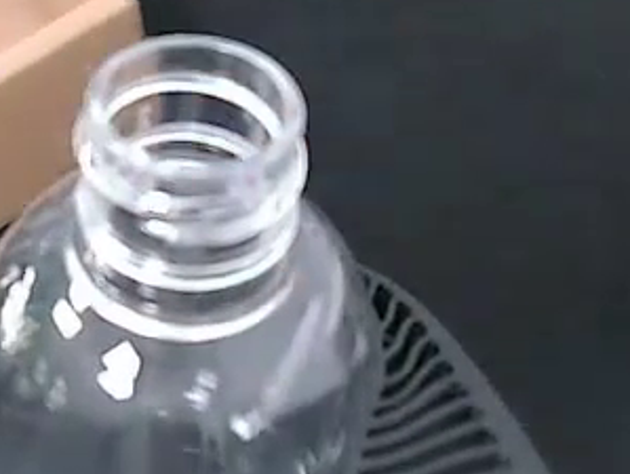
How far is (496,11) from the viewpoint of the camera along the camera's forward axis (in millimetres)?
276

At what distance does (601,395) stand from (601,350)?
0.010m

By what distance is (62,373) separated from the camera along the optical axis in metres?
0.098

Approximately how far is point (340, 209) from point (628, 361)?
0.073 meters

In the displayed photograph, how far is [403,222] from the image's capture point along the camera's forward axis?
24.5 centimetres

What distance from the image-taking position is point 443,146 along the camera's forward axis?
25.5 centimetres

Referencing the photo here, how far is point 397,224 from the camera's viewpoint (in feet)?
0.803

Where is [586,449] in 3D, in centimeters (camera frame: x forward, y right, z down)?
(22.1, 5.7, 4.4)

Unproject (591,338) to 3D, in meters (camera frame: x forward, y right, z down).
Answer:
(0.232, 0.061, 0.022)

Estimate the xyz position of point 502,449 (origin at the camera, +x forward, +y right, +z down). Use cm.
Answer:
(9.7, 1.7, 2.0)

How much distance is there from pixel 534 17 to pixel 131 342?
0.687ft

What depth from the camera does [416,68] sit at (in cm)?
26.7

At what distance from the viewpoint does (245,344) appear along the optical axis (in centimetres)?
9.8

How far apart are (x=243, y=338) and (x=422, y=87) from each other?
0.178 metres

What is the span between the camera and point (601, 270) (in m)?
0.239

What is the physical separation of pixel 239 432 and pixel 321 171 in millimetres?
157

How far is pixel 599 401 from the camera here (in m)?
0.226
